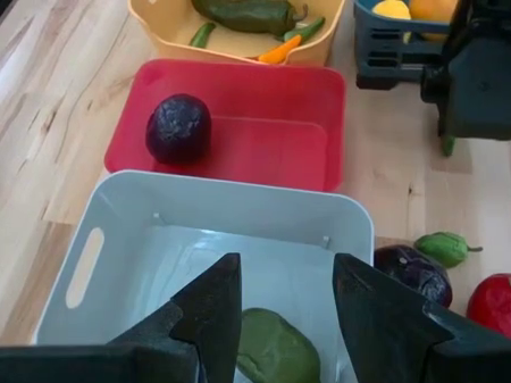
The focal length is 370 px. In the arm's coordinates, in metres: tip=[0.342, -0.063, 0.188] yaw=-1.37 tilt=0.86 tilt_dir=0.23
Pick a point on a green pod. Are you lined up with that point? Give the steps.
Green pod: at (277, 355)
Spot straight below the gripper: (277, 348)
Offset right in the image ≈ 0.000 m
Offset up in the image ≈ -0.005 m
Image right, in the arm's axes = (cos(yaw), sin(yaw)) = (cos(-1.37), sin(-1.37)) = (0.199, -0.980)
Image up, in the arm's axes = (-sin(yaw), cos(yaw)) = (0.980, 0.199)
Move = offset right × image right + offset up × image up = 0.000 × (0.199, -0.980) + (-0.005) × (0.980, 0.199) = (-0.005, -0.001) m
Target = tip + move = (0.342, -0.063) + (-0.005, -0.001) = (0.337, -0.064) m
Distance to move = √((-0.005)² + (-0.001)²) = 0.005 m
Lined up (within 0.02 m)? 0.005 < 0.02, so yes
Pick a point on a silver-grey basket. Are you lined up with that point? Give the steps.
Silver-grey basket: at (114, 246)
Spot straight below the gripper: (277, 348)
Offset right in the image ≈ -0.124 m
Offset up in the image ≈ 0.076 m
Image right, in the arm's axes = (cos(yaw), sin(yaw)) = (cos(-1.37), sin(-1.37)) = (0.199, -0.980)
Image up, in the arm's axes = (-sin(yaw), cos(yaw)) = (0.980, 0.199)
Move = offset right × image right + offset up × image up = -0.124 × (0.199, -0.980) + 0.076 × (0.980, 0.199) = (0.050, 0.137) m
Target = tip + move = (0.342, -0.063) + (0.050, 0.137) = (0.392, 0.074) m
Distance to move = √(0.050² + 0.137²) = 0.146 m
Lined up (within 0.02 m)? 0.146 ≥ 0.02, so no
